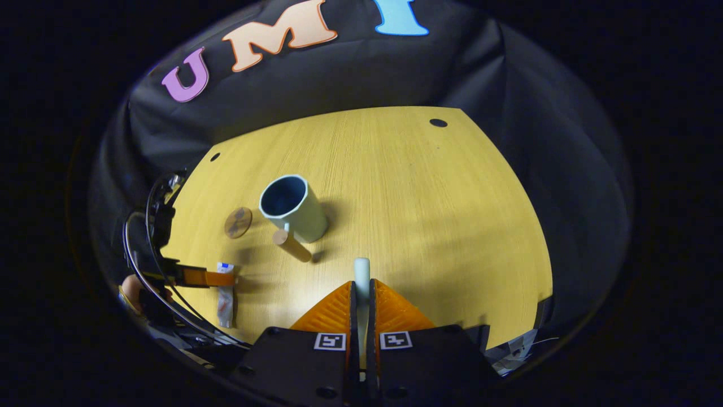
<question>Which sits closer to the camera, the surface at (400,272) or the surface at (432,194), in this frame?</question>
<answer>surface at (400,272)</answer>
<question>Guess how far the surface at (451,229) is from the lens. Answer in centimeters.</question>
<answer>27.3</answer>
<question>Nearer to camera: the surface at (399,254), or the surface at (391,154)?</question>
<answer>surface at (399,254)</answer>
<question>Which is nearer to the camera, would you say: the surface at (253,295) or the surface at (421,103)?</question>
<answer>surface at (253,295)</answer>
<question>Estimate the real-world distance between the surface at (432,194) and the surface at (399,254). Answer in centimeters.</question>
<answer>14.4</answer>
